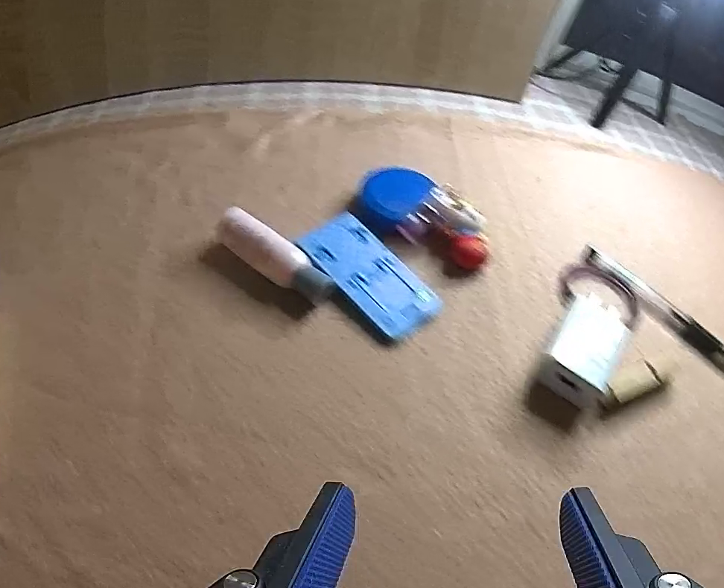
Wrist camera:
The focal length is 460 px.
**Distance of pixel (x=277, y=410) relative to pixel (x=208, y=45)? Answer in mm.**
About 315 mm, straight-line.

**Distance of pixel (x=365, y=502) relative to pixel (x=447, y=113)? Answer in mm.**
About 309 mm, straight-line.

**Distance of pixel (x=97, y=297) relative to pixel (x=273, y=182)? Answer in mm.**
About 125 mm, straight-line.

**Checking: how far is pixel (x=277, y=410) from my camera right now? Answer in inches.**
It's 7.6 in away.

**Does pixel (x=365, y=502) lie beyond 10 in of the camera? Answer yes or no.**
No.

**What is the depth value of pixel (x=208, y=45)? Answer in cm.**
Its depth is about 33.5 cm.

